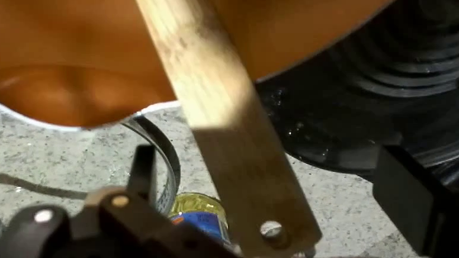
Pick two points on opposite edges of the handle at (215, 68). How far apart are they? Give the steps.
True size ≈ 2.3 cm
Edges: (173, 87), (239, 58)
Size in the image = √((239 − 173)² + (87 − 58)²) = 72 px
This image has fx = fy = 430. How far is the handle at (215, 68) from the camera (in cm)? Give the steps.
Depth = focal length × true size ÷ size in the image = 430 × 2.3 ÷ 72 = 13.7 cm
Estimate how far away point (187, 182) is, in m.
0.457
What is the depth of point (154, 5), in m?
0.137
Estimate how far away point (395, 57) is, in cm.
31.8
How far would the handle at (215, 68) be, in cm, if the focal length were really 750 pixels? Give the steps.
Depth = focal length × true size ÷ size in the image = 750 × 2.3 ÷ 72 = 24.0 cm
